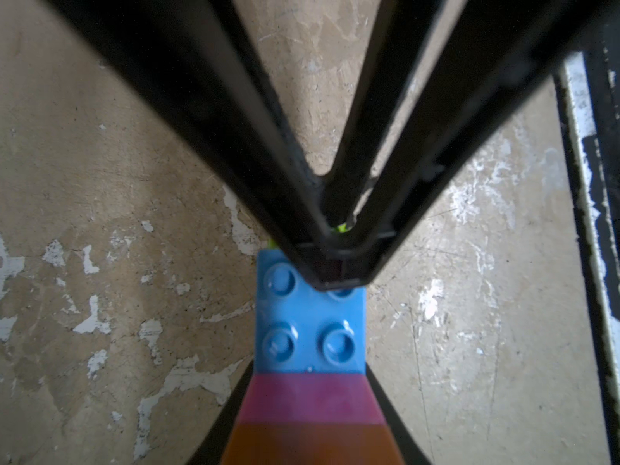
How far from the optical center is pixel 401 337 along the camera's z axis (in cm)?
13.0

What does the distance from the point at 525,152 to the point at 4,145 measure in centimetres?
30.2

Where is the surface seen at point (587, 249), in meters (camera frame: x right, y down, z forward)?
(0.134, 0.008, 0.125)

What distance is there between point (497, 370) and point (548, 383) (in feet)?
0.074

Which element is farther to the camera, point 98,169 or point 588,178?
point 98,169

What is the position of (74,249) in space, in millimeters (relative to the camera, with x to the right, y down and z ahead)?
(-136, 9, 151)

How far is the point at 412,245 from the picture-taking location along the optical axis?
0.133m

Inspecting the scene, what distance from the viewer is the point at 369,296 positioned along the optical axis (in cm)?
13.3

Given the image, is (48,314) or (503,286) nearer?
(503,286)

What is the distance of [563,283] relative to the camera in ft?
0.411

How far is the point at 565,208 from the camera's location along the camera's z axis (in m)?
0.128

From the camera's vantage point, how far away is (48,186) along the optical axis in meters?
0.156

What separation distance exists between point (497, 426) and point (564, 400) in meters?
0.032

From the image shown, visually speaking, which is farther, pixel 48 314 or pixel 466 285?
pixel 48 314

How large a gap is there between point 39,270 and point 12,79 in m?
0.118

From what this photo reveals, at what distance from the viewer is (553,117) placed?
132 mm

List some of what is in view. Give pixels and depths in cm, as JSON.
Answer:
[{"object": "light-blue brick", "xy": [312, 322], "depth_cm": 7.5}]

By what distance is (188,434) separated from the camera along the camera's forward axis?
13.7 centimetres
